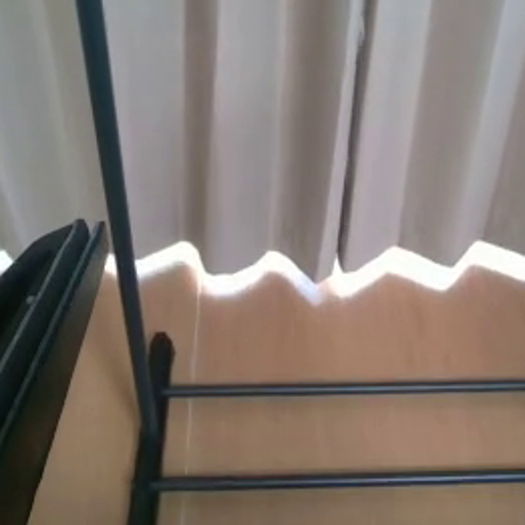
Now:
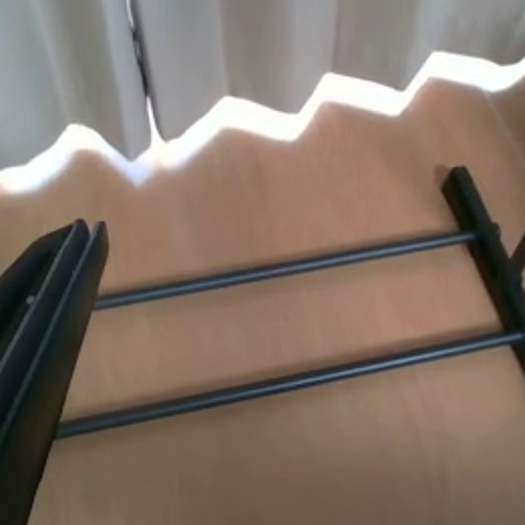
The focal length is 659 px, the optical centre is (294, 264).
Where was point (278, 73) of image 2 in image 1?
[443, 231]
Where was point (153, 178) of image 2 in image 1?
[327, 302]
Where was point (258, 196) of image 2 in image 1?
[416, 328]
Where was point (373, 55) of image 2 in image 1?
[519, 229]
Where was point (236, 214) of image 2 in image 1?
[397, 339]
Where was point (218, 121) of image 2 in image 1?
[384, 266]
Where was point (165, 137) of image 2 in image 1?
[345, 270]
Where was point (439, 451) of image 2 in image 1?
out of view
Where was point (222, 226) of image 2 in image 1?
[385, 346]
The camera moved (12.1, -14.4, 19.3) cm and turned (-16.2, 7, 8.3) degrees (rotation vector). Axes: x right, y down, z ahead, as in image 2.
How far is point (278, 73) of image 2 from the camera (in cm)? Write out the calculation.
Same point in image 1: (443, 231)
Lens distortion: small
Corrected for the turn = (443, 231) rotated by (16.2, -7, -8.3) degrees = (346, 23)
Shift in x = 346 - 278 = 68 px
Pixels from centre = 346 - 294 = 52 px
Depth = (focal length * move right - pixels from centre * move ahead) / shift = (659 * 12.1 - 52 * 19.3) / 68 = (7973.9 - 1003.6) / 68 = 6970.3 / 68 = 102.5 cm
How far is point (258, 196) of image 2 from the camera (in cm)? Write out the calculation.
Same point in image 1: (416, 328)
Lens distortion: small
Corrected for the turn = (416, 328) rotated by (16.2, -7, -8.3) degrees = (330, 128)
Shift in x = 330 - 258 = 72 px
Pixels from centre = 330 - 294 = 36 px
Depth = (focal length * move right - pixels from centre * move ahead) / shift = (659 * 12.1 - 36 * 19.3) / 72 = (7973.9 - 694.8) / 72 = 7279.1 / 72 = 101.1 cm
